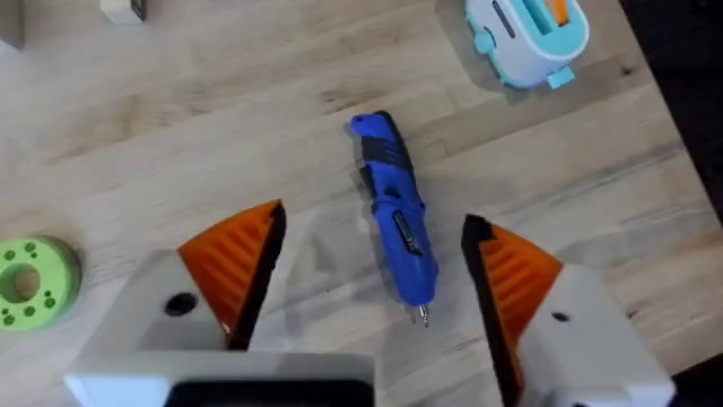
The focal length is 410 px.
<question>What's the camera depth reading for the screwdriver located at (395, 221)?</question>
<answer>404 millimetres</answer>
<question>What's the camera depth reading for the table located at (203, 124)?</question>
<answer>444 millimetres</answer>
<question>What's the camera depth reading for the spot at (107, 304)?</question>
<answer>414 millimetres</answer>
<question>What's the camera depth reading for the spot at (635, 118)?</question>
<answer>483 millimetres</answer>
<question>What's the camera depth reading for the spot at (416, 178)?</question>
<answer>454 millimetres</answer>
